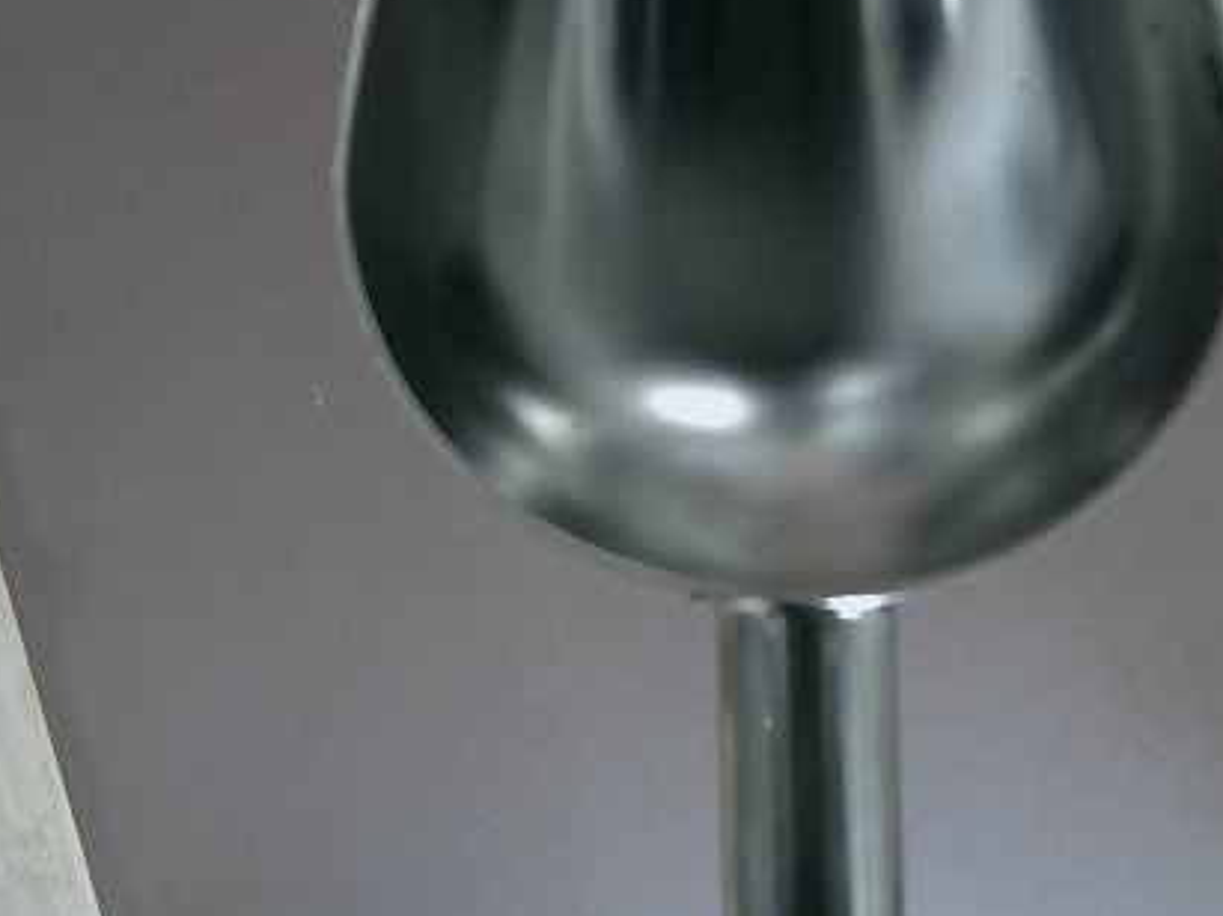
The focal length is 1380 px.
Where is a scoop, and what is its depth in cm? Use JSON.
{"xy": [793, 159], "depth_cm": 13.6}
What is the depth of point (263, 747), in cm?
39.9
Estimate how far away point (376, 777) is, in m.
0.41
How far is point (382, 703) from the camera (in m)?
0.40
